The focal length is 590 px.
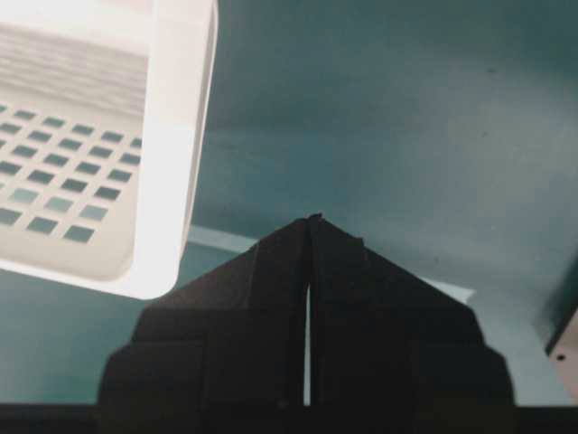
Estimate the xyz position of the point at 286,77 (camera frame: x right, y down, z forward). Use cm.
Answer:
(0.1, -7.4, 29.5)

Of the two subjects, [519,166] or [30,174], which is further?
[519,166]

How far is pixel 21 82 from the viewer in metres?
0.306

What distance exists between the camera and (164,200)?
0.198 meters

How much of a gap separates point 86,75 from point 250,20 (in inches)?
3.58

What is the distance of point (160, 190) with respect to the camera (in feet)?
0.642

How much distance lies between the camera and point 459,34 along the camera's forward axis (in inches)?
10.85

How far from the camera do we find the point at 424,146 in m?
0.307

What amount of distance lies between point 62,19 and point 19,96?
47 mm

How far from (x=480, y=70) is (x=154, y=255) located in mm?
180

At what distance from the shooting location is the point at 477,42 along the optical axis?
10.89 inches

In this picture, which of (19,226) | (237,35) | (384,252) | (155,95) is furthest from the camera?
(384,252)

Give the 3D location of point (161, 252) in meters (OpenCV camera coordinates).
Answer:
(-0.044, 0.010, 0.210)

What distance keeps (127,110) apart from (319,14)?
4.40 inches

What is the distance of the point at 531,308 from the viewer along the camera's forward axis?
1.163 feet

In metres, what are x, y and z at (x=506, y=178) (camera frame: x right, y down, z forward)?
(0.117, -0.025, 0.312)

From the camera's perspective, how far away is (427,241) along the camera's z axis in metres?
0.337

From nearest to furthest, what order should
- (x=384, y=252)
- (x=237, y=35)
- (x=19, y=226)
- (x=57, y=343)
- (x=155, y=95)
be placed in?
(x=155, y=95) → (x=19, y=226) → (x=237, y=35) → (x=384, y=252) → (x=57, y=343)

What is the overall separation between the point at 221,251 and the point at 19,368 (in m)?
0.193

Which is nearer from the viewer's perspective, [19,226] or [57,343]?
[19,226]

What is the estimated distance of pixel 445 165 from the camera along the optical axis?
311 millimetres

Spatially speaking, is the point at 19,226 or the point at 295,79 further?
the point at 295,79
